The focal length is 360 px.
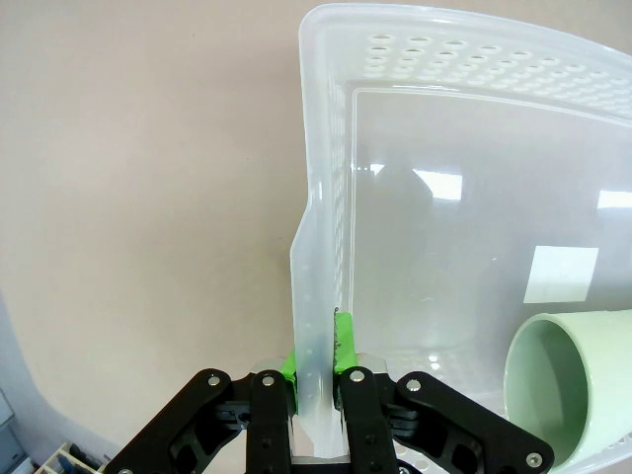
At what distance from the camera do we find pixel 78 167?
0.817ft

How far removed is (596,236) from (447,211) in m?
0.11

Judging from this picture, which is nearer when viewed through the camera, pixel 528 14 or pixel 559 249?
pixel 528 14

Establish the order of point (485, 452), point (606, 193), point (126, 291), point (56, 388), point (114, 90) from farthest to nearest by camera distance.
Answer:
point (56, 388), point (126, 291), point (114, 90), point (606, 193), point (485, 452)

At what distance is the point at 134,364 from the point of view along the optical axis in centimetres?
30.3

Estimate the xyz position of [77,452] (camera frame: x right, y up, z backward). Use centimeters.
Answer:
(-40.7, -36.0, -43.5)

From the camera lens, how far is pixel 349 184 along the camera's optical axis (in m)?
0.21

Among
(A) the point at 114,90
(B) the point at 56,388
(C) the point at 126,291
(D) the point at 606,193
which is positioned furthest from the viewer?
(B) the point at 56,388

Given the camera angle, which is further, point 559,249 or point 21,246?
point 21,246

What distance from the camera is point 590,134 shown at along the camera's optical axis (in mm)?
170

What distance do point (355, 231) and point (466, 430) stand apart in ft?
0.49

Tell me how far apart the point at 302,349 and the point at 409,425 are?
0.04m

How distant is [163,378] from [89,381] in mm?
134

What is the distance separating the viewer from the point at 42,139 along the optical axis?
250 millimetres

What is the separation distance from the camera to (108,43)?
8.29 inches

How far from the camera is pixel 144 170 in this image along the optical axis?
235 mm

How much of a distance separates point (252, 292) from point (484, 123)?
0.612ft

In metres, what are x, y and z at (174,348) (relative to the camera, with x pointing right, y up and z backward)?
(-0.121, -0.090, -0.281)

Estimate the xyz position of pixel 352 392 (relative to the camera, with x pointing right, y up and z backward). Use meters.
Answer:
(0.011, -0.044, -0.098)

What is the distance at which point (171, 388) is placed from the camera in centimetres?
30.0

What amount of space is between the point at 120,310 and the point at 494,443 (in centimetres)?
30.5

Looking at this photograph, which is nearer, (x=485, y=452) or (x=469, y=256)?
(x=485, y=452)

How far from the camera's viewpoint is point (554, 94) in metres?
0.15
